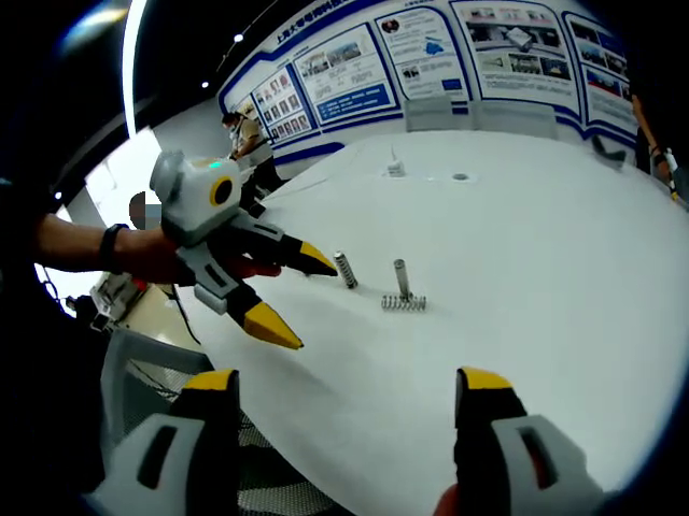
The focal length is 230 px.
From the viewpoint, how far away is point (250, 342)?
0.295 meters

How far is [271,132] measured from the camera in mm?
3101

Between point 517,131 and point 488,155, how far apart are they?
0.437m

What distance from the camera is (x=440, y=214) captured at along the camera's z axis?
375 millimetres

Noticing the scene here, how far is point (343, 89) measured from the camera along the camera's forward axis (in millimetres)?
1978

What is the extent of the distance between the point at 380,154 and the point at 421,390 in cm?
81.0

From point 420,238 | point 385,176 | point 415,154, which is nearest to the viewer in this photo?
point 420,238

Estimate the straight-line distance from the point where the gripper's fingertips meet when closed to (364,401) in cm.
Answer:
9.6

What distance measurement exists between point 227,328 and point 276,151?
3.834 meters

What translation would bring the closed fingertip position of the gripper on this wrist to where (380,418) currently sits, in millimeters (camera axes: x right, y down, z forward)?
(25, 79, 48)

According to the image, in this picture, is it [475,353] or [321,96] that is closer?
[475,353]

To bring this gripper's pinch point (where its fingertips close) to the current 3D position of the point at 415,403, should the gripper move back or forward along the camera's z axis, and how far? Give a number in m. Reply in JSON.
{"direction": "forward", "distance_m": 0.048}

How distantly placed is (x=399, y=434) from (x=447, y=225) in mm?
313

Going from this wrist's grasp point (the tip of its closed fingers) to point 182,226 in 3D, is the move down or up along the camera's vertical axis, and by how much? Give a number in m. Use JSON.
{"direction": "up", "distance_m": 0.094}

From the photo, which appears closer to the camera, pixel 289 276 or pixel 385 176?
pixel 289 276

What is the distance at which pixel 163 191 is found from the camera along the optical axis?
12.5 cm

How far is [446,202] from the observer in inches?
15.61

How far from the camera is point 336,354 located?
0.796 feet

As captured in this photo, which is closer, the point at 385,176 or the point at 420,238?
the point at 420,238

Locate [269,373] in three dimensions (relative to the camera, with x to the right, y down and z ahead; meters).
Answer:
(-0.098, 0.133, 0.247)

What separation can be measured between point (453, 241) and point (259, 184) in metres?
2.350

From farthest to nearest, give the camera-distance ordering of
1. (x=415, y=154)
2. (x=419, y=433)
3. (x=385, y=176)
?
1. (x=415, y=154)
2. (x=385, y=176)
3. (x=419, y=433)

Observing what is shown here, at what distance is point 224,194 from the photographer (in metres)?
0.165

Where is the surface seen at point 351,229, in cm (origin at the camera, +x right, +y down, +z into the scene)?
(0.5, -7.0, 43.0)

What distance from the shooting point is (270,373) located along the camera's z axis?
24.6 cm

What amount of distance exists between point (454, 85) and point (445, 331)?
217.3 cm

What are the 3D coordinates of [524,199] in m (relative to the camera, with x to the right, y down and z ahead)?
(0.342, -0.130, 0.329)
